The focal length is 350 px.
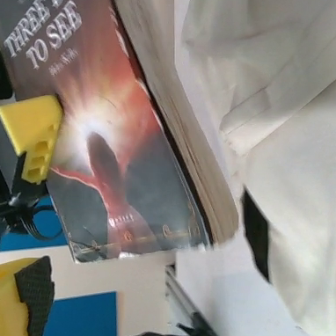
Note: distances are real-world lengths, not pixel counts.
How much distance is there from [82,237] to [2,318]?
16.2cm

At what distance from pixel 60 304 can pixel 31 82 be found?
71.2 cm

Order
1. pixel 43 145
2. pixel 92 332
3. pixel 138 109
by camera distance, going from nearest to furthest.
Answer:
pixel 138 109, pixel 43 145, pixel 92 332

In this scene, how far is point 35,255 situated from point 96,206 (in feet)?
2.157

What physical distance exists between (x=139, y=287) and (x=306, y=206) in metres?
0.710

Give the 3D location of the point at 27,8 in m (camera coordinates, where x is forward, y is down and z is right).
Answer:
(0.210, -0.097, -0.086)

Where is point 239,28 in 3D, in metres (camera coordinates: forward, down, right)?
(0.302, -0.126, 0.065)

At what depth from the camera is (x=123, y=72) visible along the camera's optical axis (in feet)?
0.530

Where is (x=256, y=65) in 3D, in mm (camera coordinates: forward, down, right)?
(279, -86, 74)

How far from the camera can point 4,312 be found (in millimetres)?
78

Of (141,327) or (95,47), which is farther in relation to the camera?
(141,327)

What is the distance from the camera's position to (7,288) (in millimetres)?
78

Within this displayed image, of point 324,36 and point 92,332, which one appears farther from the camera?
point 92,332

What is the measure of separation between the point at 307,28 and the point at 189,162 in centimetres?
14.3

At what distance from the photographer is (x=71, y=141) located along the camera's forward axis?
21.9 cm

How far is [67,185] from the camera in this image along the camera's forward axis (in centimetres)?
23.6

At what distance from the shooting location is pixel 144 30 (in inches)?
6.03

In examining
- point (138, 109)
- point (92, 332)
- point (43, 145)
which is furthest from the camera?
point (92, 332)

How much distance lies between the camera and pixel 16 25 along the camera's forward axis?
0.225m

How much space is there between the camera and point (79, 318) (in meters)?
0.839

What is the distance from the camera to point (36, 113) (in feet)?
0.717

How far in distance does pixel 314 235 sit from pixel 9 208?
0.221 metres
